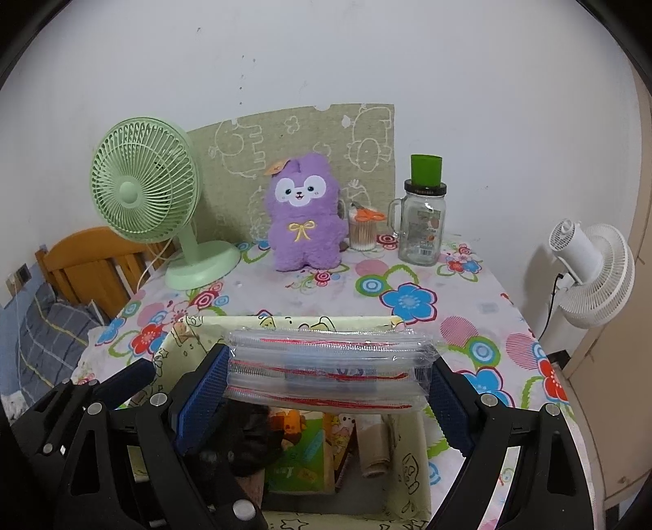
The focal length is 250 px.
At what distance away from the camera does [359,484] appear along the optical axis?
14.5cm

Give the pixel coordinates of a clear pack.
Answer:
(326,367)

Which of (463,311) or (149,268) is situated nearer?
(463,311)

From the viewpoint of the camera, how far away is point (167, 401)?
6.6 centimetres

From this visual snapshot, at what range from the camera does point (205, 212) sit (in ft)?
1.746

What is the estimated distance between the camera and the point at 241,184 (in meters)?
0.497

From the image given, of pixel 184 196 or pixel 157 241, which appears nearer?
pixel 184 196

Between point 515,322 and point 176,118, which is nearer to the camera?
point 515,322

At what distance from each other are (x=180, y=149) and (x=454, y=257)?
19.59 inches

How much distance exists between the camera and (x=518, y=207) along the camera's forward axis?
472 millimetres

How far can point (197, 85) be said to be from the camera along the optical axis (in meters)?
0.362

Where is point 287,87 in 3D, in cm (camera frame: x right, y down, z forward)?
(-7.2, -37.3, 38.0)

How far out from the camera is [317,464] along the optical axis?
12.9 cm

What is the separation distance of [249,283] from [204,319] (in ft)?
0.744

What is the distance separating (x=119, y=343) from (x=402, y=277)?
1.613 ft

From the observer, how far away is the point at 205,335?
207 mm

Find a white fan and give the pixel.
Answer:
(591,273)

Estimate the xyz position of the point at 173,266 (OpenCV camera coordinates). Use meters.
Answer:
(-0.318, -0.028, 0.464)

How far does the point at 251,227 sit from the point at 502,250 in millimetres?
643
